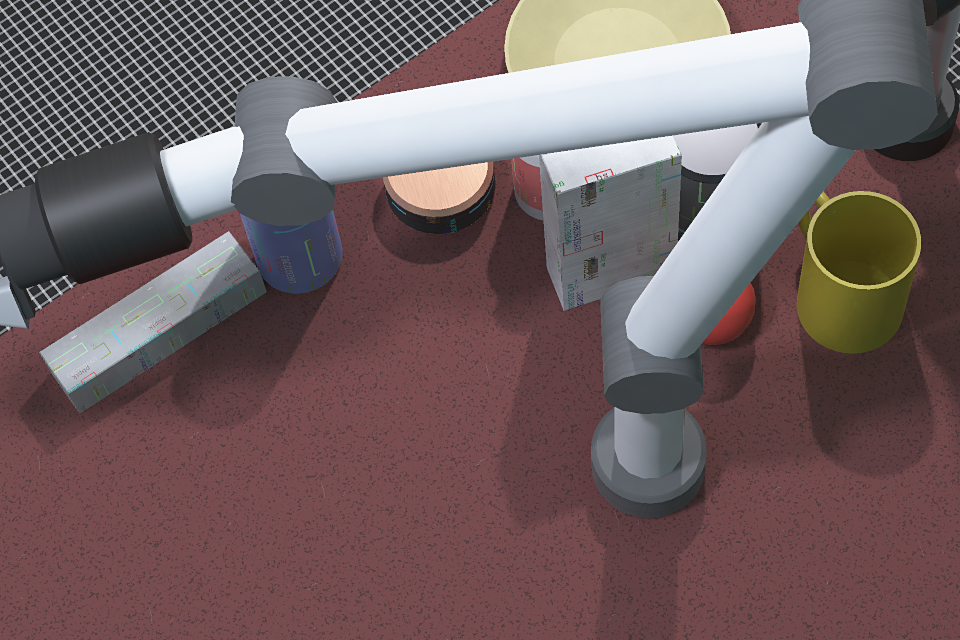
what is distance of the spot at (126, 89) to the camera
Tell me briefly.
It's 2.61 meters away.
I'd like the distance from the camera to the mug at (859, 256). Tell me briefly.
It's 1.51 meters away.
Who is nearer to the camera, the spot at (158, 228) or the box at (154, 322)? Tell me briefly.
Should be the spot at (158, 228).
For this image, is the spot at (871, 21) less than 2 meters away from the camera? (Y/N)
Y
